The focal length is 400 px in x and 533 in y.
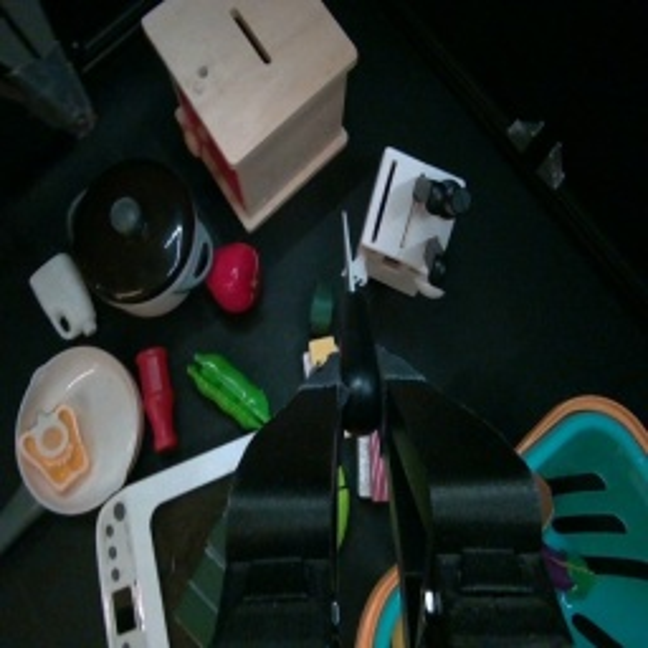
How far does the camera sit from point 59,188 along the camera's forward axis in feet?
1.465

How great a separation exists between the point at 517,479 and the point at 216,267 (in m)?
0.361

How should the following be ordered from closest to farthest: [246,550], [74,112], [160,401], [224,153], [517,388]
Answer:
[246,550] → [74,112] → [224,153] → [160,401] → [517,388]

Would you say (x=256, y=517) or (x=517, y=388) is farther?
(x=517, y=388)

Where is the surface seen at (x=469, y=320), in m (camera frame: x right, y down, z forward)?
(0.164, -0.011, 0.449)

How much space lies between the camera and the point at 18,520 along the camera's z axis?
363 millimetres

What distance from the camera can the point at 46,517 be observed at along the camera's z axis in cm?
38.5

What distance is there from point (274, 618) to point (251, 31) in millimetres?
401

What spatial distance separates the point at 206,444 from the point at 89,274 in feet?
0.538

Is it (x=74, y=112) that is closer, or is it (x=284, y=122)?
(x=74, y=112)

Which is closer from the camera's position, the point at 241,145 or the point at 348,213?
the point at 241,145

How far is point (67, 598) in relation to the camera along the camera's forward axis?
1.226 ft

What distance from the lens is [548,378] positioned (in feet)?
1.449

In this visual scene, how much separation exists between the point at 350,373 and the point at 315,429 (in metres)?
0.025

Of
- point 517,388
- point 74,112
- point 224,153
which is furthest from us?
point 517,388

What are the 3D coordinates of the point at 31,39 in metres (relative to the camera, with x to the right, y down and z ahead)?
(-0.163, -0.123, 0.221)

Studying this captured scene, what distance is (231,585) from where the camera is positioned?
0.073 meters

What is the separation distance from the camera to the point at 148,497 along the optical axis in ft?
1.205

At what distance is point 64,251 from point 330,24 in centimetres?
33.5

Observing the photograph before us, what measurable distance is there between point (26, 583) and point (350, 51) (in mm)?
488

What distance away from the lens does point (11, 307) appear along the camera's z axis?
1.377 feet

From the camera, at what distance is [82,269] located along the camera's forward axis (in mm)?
370

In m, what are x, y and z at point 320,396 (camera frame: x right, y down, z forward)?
(-0.001, 0.013, 0.107)
